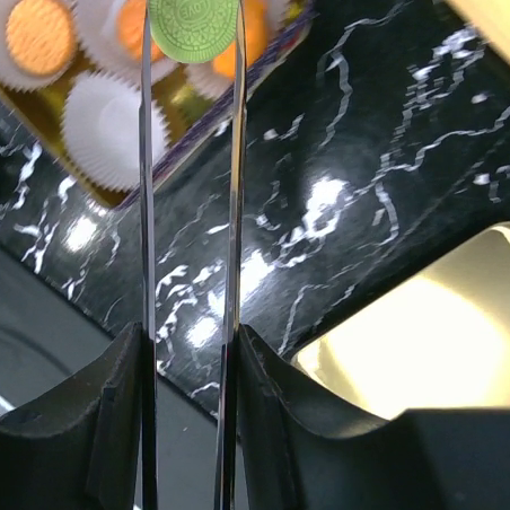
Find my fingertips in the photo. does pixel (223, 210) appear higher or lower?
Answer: higher
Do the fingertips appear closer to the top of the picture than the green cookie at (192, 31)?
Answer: no
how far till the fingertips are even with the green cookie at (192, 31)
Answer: 127 mm
